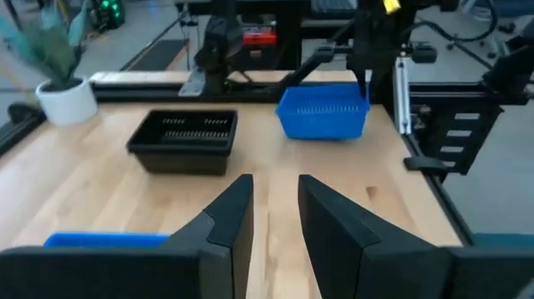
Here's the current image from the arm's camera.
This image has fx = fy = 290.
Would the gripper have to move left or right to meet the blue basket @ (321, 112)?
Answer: Right
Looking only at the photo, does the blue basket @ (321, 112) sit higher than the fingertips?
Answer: Yes
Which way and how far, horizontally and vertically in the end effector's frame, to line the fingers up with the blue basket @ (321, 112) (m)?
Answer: Right by 0.112 m, then down by 0.067 m
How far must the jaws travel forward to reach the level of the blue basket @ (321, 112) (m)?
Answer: ~0.373 m
